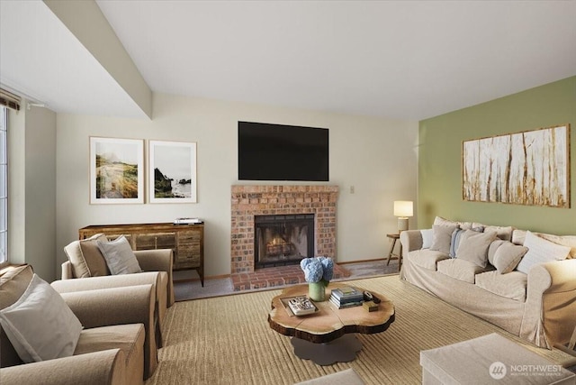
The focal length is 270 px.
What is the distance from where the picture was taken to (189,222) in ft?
11.9

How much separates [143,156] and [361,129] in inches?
141

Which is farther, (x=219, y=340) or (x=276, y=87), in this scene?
(x=276, y=87)

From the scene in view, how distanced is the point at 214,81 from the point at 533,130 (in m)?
4.09

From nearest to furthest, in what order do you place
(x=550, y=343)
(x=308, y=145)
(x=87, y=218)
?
(x=550, y=343), (x=87, y=218), (x=308, y=145)

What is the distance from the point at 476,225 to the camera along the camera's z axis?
351 cm

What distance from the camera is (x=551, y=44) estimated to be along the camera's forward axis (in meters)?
2.40

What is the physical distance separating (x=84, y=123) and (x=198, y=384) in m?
3.44

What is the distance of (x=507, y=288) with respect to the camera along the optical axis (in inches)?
98.4

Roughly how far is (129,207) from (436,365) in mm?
3789

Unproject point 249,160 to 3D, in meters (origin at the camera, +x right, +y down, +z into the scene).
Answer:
(-0.60, -0.49, 4.16)

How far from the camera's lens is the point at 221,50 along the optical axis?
2.54 m

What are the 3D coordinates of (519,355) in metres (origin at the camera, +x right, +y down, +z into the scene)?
(1.27, 0.90, 1.46)

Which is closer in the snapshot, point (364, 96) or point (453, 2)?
point (453, 2)

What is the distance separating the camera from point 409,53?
8.45 feet

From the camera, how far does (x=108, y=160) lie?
3574 millimetres

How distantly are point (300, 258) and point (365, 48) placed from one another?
319 centimetres

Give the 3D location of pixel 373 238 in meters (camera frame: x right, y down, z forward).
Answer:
(1.56, 0.84, 4.88)

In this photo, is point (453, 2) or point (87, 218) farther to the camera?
point (87, 218)

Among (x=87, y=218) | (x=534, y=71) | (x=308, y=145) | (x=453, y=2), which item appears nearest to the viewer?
(x=453, y=2)

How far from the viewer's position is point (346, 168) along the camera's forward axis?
4723 mm

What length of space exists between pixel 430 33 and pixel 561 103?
7.40 feet

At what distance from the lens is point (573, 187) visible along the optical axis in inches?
120
